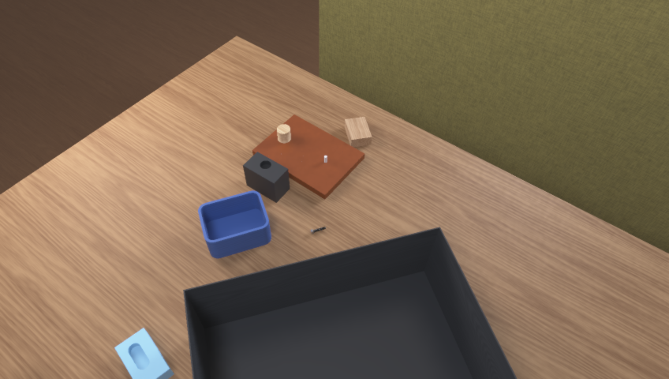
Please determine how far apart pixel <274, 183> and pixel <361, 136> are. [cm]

20 cm

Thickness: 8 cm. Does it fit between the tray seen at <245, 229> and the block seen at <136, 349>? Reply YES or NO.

YES

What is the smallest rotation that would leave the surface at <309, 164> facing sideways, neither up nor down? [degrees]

90°

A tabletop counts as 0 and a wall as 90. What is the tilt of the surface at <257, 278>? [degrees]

90°

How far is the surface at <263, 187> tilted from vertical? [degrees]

0°

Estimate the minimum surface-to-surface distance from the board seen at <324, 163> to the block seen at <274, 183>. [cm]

2 cm

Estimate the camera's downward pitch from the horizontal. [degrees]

52°

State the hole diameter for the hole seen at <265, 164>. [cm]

2 cm

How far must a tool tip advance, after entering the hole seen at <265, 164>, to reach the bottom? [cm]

1 cm

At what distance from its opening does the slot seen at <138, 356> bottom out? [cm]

1 cm

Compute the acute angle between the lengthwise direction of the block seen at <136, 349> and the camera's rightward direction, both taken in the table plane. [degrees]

49°

